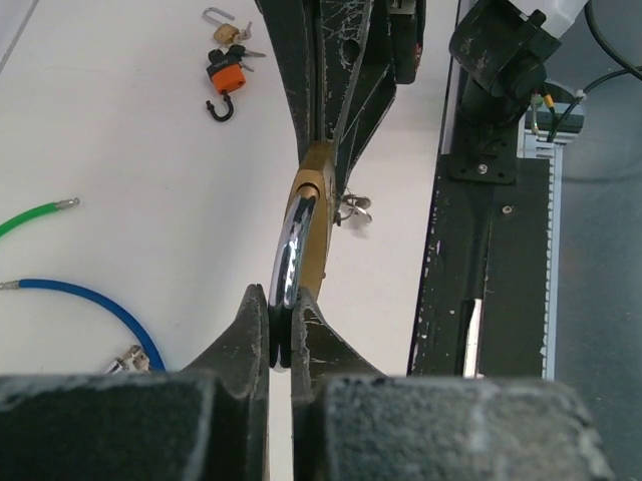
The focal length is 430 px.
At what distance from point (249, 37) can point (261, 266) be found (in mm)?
354

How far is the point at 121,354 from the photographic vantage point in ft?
1.570

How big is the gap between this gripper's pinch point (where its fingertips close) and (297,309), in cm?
3.3

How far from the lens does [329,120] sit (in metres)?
0.189

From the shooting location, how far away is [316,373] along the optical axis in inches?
2.98

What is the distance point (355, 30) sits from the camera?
0.168m

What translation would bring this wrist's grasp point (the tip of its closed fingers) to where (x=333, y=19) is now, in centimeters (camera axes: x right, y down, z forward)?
(1.8, -10.4, 1.9)

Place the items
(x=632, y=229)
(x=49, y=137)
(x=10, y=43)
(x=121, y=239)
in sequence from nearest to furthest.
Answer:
(x=632, y=229), (x=121, y=239), (x=49, y=137), (x=10, y=43)

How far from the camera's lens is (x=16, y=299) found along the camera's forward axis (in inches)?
20.45

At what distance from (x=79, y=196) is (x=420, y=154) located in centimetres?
45.1

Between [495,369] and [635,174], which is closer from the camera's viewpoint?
[495,369]

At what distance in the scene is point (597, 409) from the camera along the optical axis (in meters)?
0.408

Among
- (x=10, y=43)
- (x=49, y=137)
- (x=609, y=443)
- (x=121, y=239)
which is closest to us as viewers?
(x=609, y=443)

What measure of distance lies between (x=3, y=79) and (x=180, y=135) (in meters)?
0.362

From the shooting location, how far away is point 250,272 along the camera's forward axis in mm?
496

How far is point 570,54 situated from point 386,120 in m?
0.234

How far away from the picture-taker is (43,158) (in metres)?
0.595

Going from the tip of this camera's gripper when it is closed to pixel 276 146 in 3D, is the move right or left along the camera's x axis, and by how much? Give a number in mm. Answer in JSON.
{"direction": "left", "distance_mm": 45}

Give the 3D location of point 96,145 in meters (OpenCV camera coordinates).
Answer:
(-0.320, -0.135, 0.591)

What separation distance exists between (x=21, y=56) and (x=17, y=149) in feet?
0.633

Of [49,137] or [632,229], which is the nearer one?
[632,229]

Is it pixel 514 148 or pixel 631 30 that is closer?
pixel 514 148

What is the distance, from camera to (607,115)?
51.2cm

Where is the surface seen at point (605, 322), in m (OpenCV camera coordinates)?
(0.273, 0.079, 0.434)

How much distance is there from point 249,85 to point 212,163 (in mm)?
128

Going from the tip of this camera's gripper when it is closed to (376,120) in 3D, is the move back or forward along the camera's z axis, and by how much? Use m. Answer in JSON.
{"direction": "forward", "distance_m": 0.087}

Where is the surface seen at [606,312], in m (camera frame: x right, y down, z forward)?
(0.275, 0.070, 0.437)
